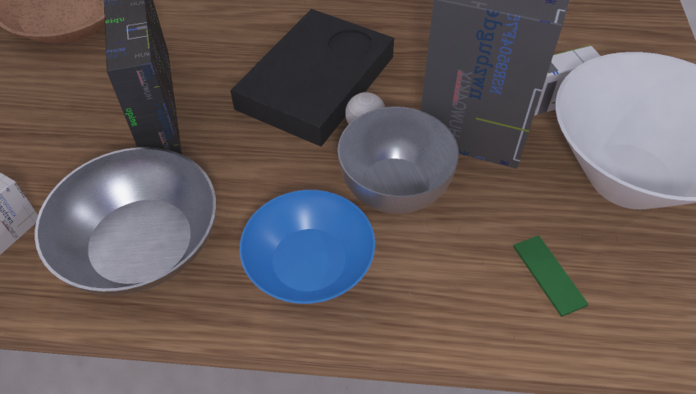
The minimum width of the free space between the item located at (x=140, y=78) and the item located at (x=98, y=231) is 1.8 centimetres.
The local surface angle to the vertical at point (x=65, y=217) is 36°.
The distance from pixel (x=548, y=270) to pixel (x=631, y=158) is 15.7 centimetres.
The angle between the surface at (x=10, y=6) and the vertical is 41°.
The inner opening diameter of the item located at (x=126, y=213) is 14.0 centimetres.
